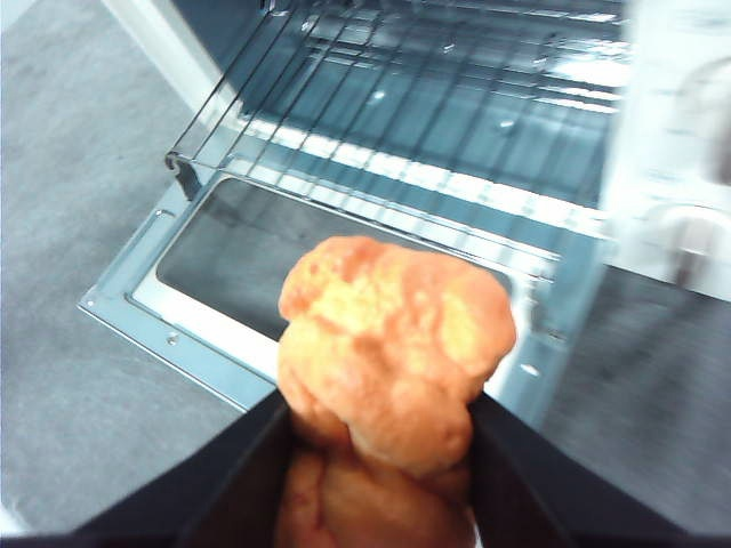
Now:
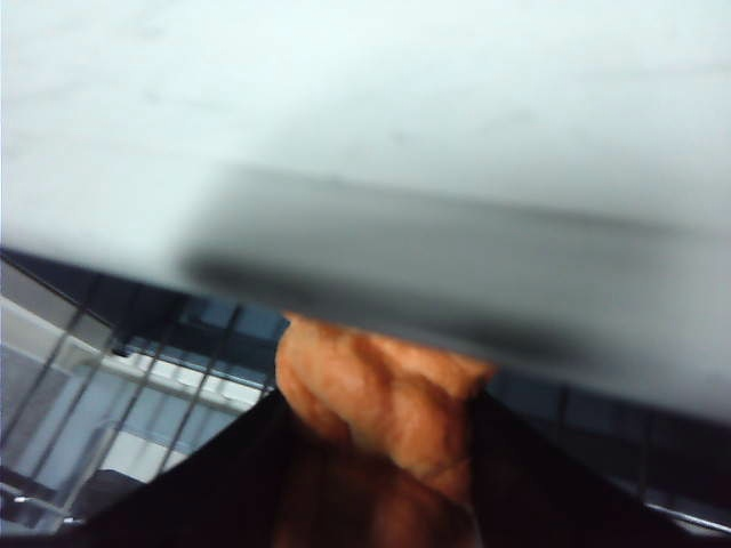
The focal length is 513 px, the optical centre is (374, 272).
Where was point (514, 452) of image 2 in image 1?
on the gripper
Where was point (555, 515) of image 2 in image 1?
on the gripper
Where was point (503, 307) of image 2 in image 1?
out of view
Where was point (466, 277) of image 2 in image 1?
out of view
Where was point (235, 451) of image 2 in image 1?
on the gripper
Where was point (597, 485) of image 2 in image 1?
on the gripper
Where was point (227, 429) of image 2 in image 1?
on the gripper
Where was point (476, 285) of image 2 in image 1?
out of view
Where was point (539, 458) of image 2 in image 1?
on the gripper
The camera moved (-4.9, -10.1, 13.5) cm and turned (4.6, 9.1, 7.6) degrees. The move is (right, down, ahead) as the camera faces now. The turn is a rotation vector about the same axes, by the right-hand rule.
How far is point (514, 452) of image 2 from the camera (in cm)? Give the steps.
Same point in image 1: it moves with the camera, so can't triangulate
Estimated depth ≈ 8.7 cm
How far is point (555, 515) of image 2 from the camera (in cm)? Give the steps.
Same point in image 1: it moves with the camera, so can't triangulate
Estimated depth ≈ 7.1 cm
